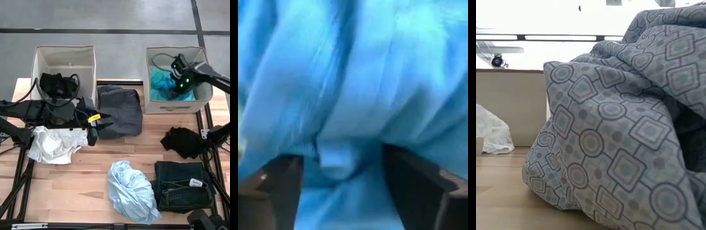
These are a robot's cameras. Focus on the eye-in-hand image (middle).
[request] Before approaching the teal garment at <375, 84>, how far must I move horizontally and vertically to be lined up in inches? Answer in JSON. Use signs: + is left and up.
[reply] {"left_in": -0.2, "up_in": 1.6}
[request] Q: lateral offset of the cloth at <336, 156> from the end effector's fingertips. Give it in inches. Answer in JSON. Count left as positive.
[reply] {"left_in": 0.3}
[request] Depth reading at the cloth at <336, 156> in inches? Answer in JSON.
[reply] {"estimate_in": 3.4}
